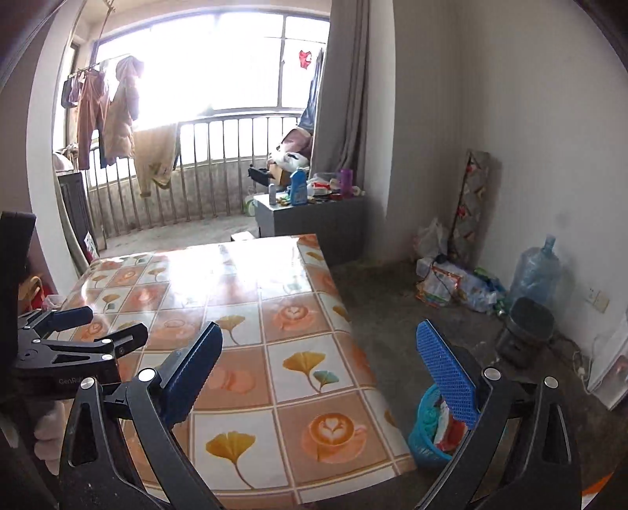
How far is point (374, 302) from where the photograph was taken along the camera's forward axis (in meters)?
1.104

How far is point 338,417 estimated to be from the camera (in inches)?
8.09

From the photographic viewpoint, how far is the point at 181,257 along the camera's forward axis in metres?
0.512

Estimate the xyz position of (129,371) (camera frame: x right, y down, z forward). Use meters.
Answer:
(-0.260, 0.154, 0.219)

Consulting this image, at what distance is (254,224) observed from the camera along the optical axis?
2044 mm

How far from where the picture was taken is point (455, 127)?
1.193 metres

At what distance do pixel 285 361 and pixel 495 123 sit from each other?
1563 mm

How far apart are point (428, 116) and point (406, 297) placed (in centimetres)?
102.3

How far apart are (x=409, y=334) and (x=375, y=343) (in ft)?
0.520

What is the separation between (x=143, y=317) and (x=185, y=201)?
2124mm

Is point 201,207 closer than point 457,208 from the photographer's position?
No

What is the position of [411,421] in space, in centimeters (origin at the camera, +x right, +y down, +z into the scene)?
(26.9, 49.5, 56.8)

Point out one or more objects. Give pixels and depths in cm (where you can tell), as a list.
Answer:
- dark cooker (528, 326)
- wrappers (448, 428): 37.9 cm
- patterned board (473, 196): 114.9 cm
- empty water jug (536, 271)

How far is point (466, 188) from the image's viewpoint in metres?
1.161

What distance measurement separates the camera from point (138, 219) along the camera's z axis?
1.889 meters

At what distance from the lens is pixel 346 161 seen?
1434 millimetres

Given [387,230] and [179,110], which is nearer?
[387,230]

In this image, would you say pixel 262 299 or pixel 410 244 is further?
pixel 410 244
